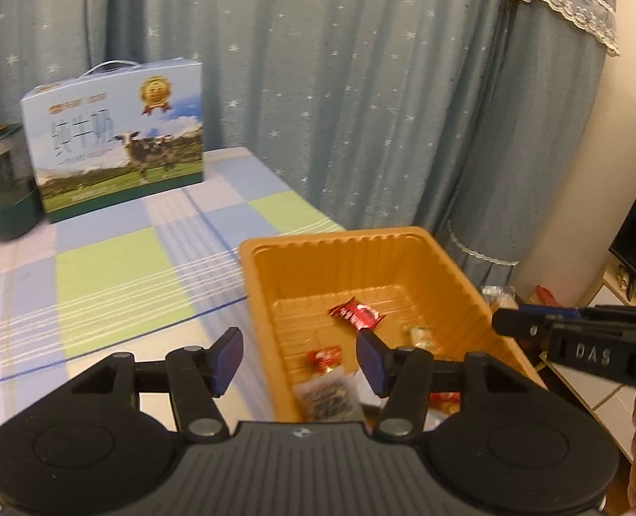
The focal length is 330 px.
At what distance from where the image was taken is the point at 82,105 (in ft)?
1.039

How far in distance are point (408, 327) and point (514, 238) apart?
1.025 m

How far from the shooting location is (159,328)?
285mm

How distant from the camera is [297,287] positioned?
33.7 centimetres

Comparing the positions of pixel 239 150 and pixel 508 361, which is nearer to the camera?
pixel 508 361

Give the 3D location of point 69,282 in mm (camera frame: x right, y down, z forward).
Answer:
(-290, 30, 299)

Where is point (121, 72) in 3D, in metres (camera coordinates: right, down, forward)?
(-0.270, -0.260, 0.337)

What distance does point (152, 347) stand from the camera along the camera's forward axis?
267 millimetres

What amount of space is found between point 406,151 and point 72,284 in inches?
39.95

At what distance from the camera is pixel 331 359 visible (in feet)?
0.889

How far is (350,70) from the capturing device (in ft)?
2.688

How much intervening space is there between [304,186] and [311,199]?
150 mm

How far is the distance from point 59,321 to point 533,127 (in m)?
1.233

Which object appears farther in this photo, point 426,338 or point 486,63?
point 486,63

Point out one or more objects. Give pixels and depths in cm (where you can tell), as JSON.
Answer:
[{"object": "orange plastic tray", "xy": [462, 280], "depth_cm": 30.5}, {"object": "blue milk carton box", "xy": [118, 136], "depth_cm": 37.8}, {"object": "checked tablecloth", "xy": [113, 275], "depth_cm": 32.2}, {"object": "dark green jar", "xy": [2, 184]}, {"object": "dark red snack packet", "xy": [355, 315], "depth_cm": 31.8}]

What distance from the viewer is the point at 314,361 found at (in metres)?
0.273

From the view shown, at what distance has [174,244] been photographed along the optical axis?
1.247ft
